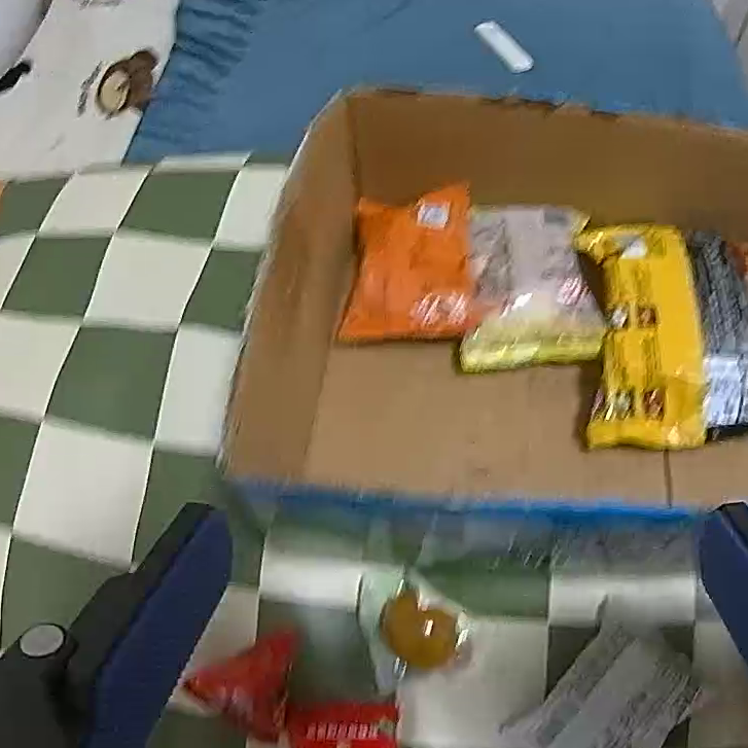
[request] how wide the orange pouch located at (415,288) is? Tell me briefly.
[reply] The width of the orange pouch located at (415,288) is 0.064 meters.
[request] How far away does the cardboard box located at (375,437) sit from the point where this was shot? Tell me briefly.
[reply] The camera sees the cardboard box located at (375,437) at a depth of 0.323 meters.
